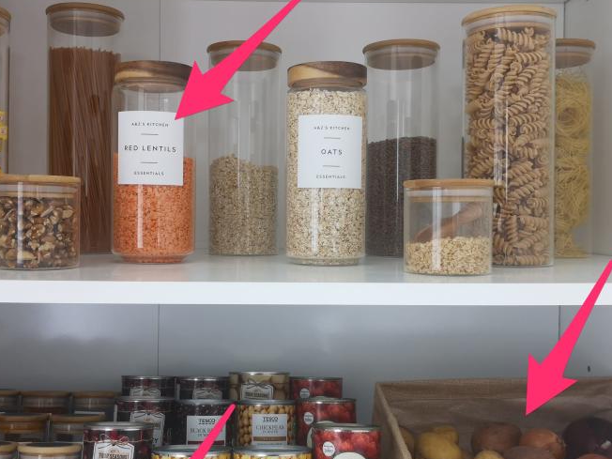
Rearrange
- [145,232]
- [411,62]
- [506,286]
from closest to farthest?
[506,286] < [145,232] < [411,62]

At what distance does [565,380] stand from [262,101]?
0.62 metres

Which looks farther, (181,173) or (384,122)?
(384,122)

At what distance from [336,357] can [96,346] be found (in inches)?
15.5

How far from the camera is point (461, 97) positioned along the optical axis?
1254 millimetres

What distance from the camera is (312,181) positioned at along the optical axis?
0.95 metres

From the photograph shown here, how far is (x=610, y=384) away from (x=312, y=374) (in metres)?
0.45

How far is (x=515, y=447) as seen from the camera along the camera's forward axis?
3.40ft

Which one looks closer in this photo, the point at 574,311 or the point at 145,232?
the point at 145,232

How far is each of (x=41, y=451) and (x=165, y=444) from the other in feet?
0.62

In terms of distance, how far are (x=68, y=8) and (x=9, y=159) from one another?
0.28 m

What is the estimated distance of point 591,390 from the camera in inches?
45.1

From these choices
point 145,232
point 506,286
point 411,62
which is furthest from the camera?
point 411,62

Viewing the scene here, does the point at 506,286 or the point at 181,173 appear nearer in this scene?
the point at 506,286

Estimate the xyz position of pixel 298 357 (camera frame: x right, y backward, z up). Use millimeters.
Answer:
(-13, -1257, -209)

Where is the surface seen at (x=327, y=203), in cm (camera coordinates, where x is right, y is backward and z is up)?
(3, -95, 3)

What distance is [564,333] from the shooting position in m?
1.29

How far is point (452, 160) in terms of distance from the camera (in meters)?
1.29

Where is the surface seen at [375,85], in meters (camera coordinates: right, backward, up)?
(0.11, -1.18, 0.22)

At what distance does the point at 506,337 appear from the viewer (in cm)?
128

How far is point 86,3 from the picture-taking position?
3.69 ft

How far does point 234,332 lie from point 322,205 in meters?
0.38

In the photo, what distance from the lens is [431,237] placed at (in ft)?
2.97
